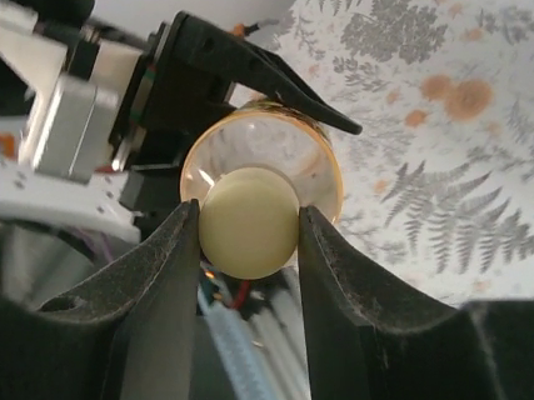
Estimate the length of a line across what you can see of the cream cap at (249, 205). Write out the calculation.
Real span ≈ 3.3 cm
Endpoints: (249, 166), (249, 279)
Span in pixels = 279 - 166 = 113 px
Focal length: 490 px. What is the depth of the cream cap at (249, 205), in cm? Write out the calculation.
Depth = focal length × real span / span in pixels = 490 × 3.3 / 113 = 14.3 cm
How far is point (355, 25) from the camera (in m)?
0.65
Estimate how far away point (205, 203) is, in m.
0.15
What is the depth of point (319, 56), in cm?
67.1
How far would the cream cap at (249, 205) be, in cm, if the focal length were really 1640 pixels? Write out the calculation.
Depth = focal length × real span / span in pixels = 1640 × 3.3 / 113 = 47.9 cm
